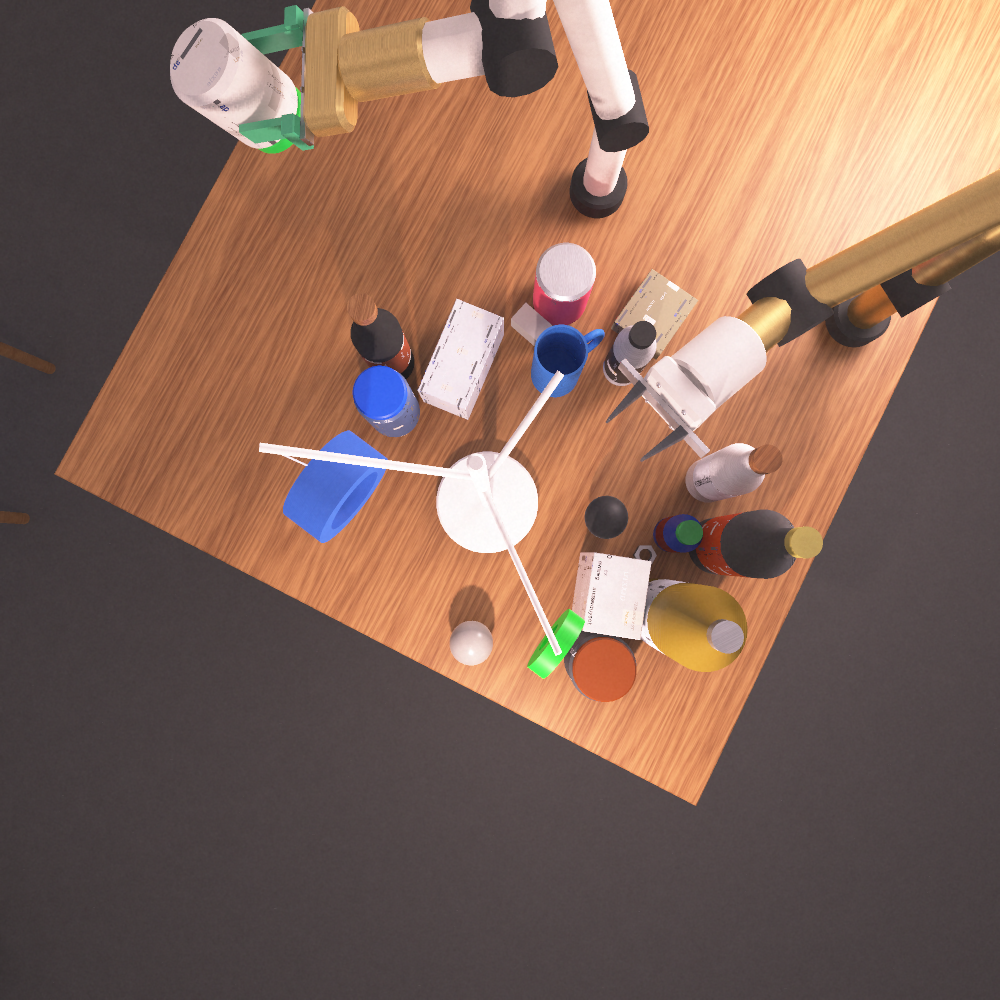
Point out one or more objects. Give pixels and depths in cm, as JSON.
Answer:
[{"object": "can", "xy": [563, 283], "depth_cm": 92.0}, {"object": "ball", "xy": [606, 517], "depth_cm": 95.3}]

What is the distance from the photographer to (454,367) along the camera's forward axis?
0.949m

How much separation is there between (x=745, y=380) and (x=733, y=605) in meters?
0.224

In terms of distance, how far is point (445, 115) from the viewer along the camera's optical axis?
105.1cm

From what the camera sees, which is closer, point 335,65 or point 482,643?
point 335,65

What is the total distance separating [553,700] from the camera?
99.2cm

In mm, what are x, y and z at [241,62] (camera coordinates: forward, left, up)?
(631, 218, 368)

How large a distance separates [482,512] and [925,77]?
2.863 ft

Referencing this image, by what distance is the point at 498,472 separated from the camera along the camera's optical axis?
100.0 cm

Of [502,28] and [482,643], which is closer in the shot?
[502,28]

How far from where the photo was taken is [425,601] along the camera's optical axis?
1002mm

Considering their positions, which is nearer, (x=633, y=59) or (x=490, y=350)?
(x=490, y=350)

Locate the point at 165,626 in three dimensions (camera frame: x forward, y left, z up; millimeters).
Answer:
(1835, 819, -310)

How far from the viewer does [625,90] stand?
2.571 ft

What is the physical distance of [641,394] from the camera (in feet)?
2.318

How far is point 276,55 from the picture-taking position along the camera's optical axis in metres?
1.940

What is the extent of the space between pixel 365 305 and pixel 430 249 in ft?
0.929

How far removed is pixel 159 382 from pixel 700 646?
785 mm
